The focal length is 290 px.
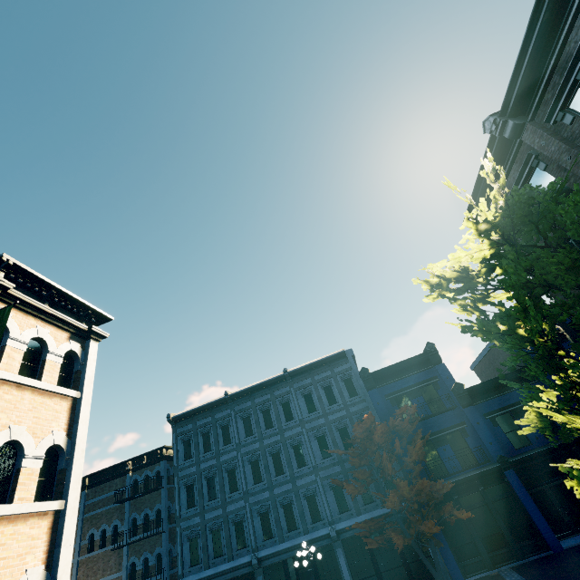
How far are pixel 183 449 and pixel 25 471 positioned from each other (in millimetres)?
18269

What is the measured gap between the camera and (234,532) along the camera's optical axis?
1855cm

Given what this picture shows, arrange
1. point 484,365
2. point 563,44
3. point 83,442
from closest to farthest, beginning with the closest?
point 83,442, point 563,44, point 484,365

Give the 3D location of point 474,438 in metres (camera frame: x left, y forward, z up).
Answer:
(-11.14, 17.52, -8.95)

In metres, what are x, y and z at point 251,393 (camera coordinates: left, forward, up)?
(3.03, 22.80, -8.16)

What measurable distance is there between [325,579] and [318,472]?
507 centimetres

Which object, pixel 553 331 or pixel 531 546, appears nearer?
pixel 553 331

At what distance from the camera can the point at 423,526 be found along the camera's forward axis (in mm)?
13930

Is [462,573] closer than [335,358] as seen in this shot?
Yes

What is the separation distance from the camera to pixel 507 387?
1847 centimetres

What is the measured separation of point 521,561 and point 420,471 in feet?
17.5

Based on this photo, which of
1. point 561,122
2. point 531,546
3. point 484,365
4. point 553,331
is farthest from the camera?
point 484,365

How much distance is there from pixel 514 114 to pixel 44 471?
1871 cm

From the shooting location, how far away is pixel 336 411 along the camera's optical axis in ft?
67.5

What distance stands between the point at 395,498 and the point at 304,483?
23.0 ft

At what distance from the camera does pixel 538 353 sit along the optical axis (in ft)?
21.2

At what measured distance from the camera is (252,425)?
71.3 ft

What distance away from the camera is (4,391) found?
631 centimetres

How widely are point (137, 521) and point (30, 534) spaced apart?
20487 millimetres

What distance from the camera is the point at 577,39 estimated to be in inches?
347

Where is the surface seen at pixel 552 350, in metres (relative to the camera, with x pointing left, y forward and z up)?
(-5.71, 6.31, -1.31)

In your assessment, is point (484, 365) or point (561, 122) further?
point (484, 365)

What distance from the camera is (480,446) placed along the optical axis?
16.2 metres
